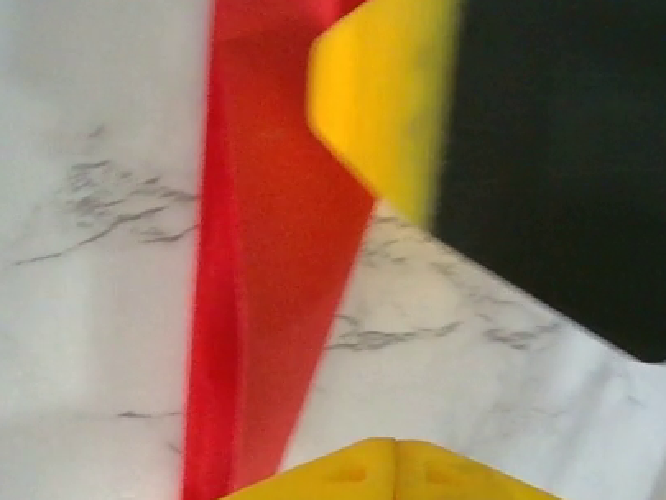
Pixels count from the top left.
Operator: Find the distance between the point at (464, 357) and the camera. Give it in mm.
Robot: 149 mm, roughly.
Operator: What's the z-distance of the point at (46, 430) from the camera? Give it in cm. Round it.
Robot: Its depth is about 10 cm.
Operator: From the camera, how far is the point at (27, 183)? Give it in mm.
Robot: 95 mm, roughly.
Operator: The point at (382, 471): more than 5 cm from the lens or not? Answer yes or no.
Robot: Yes.
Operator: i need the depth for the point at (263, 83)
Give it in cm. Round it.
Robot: Its depth is about 11 cm.
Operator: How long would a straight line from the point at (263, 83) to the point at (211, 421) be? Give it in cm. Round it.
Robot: Looks like 6 cm.
